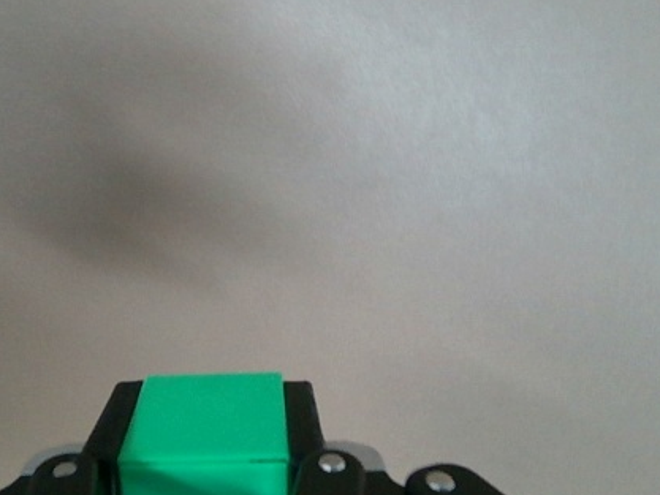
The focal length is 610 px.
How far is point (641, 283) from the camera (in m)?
0.298
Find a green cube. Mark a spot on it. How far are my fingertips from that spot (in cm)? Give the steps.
Where the fingertips would meet: pixel (213, 413), depth ≈ 16.4 cm
Green cube: pixel (206, 448), depth ≈ 12.2 cm
Forward = object depth - fingertip depth = 12.2 - 16.4 = -4.2 cm
Right of the fingertips ≈ 0.1 cm
Down from the fingertips ≈ -0.8 cm
Distance = √(forward² + right² + down²) = √((-4.2)² + 0.1² + (-0.8)²) = 4.3 cm
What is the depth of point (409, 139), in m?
0.289
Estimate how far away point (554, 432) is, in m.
0.317
